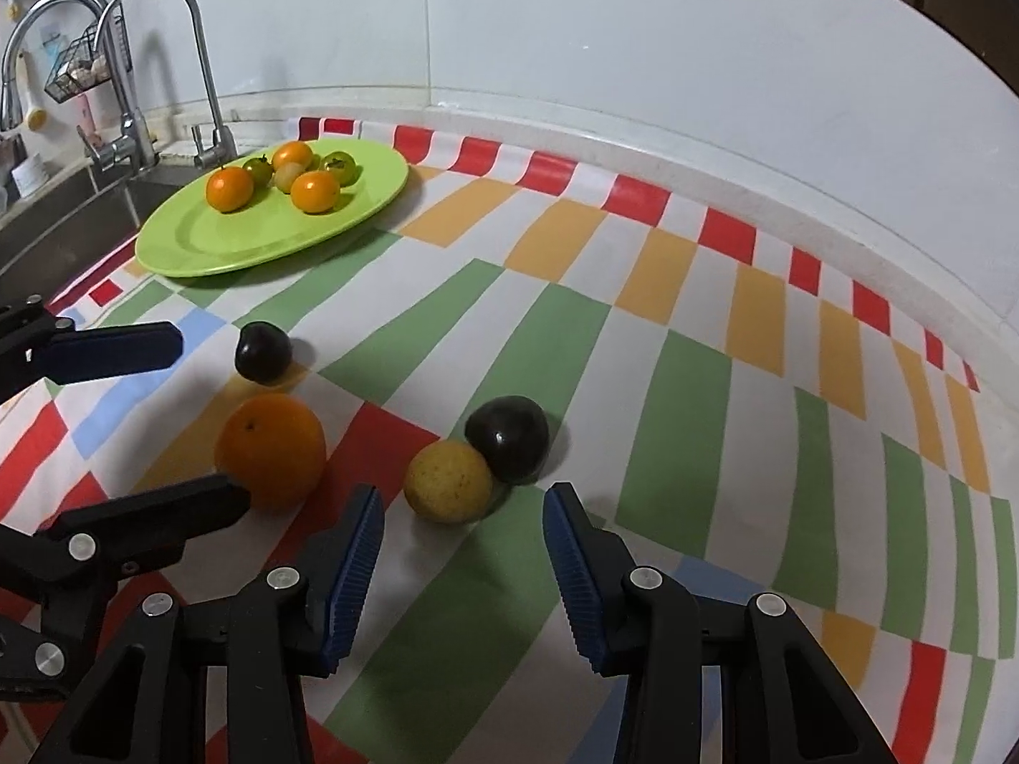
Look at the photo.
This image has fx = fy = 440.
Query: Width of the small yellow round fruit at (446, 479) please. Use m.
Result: roughly 0.028 m
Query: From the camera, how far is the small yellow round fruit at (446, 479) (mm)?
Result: roughly 133 mm
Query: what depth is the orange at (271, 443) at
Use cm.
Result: roughly 12.9 cm
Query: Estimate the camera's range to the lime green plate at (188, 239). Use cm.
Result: roughly 27.5 cm
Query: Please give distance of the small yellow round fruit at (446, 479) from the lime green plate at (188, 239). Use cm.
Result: roughly 28.1 cm
